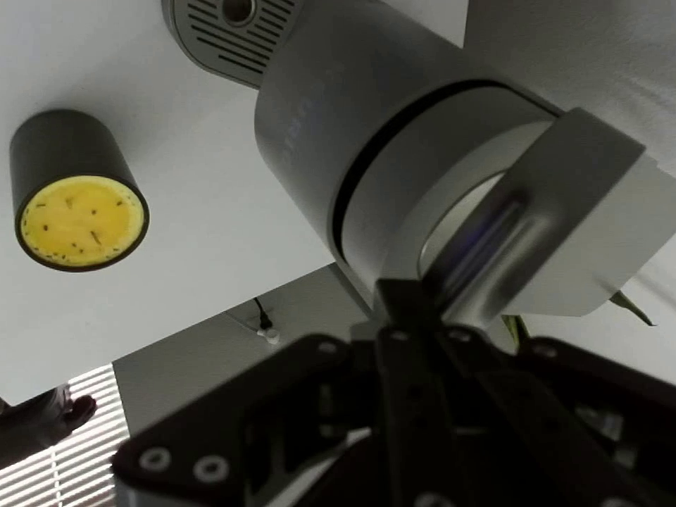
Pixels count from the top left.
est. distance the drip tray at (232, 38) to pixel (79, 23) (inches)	4.5
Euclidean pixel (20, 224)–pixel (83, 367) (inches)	12.5
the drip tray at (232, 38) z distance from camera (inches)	16.3
